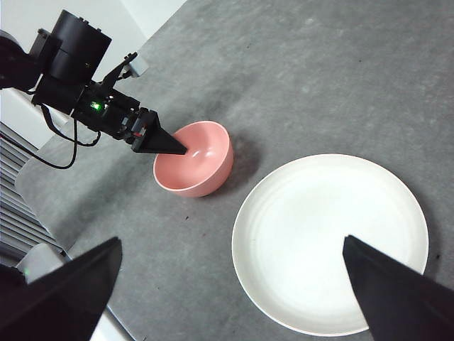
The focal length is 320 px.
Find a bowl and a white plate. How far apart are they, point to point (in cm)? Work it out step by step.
Bowl: at (196, 173), depth ≈ 49.1 cm
White plate: at (319, 199), depth ≈ 38.4 cm
Difference in the image plane ≈ 16.3 cm
Depth difference = 49.1 - 38.4 = 10.7 cm
Distance = sqrt(difference in the image plane^2 + depth difference^2) = sqrt(16.3^2 + 10.7^2) = 19.5 cm
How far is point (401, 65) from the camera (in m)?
0.455
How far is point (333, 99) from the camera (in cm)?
47.2
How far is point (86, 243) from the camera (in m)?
0.513
